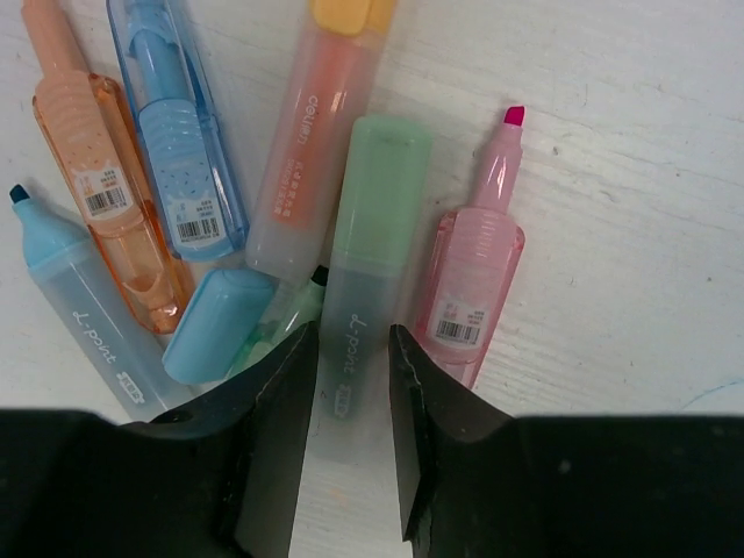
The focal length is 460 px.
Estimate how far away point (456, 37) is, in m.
0.137
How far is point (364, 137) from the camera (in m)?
0.133
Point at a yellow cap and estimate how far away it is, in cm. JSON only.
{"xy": [347, 18], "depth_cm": 12.5}
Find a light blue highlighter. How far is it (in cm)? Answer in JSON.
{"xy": [171, 104], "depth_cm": 13.5}
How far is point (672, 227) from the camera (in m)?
0.147
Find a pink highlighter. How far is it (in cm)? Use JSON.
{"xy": [479, 247], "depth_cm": 14.2}
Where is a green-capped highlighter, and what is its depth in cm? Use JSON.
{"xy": [391, 148], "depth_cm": 13.3}
